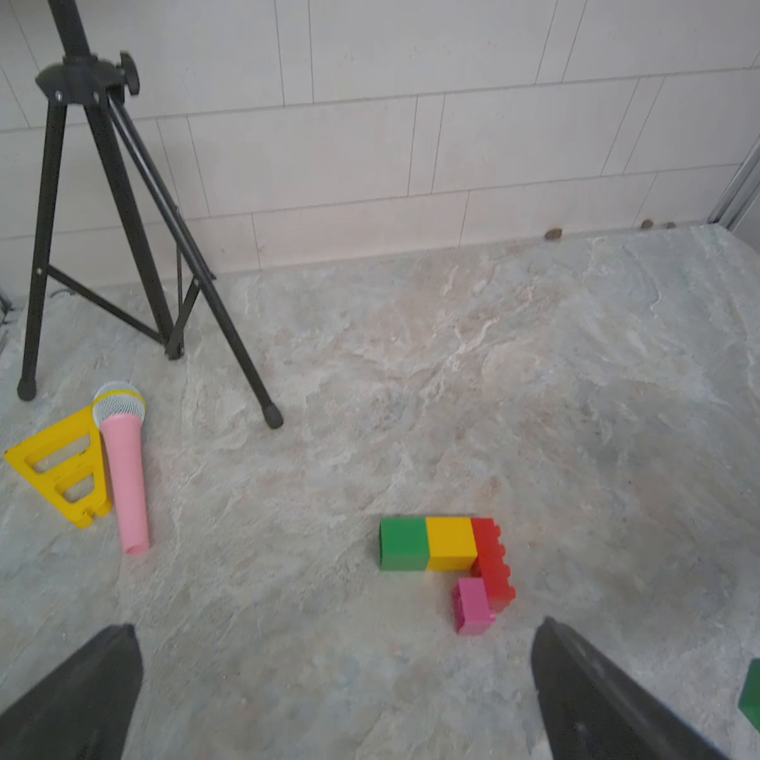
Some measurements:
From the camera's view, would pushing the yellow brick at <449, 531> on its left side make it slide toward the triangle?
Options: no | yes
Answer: no
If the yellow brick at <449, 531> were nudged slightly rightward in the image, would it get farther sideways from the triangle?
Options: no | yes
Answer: yes
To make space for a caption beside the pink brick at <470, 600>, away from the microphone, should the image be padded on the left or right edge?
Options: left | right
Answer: right
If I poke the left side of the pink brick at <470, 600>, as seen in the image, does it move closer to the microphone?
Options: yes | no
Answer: no
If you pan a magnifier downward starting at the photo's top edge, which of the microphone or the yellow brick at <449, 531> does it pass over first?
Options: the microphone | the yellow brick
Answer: the microphone
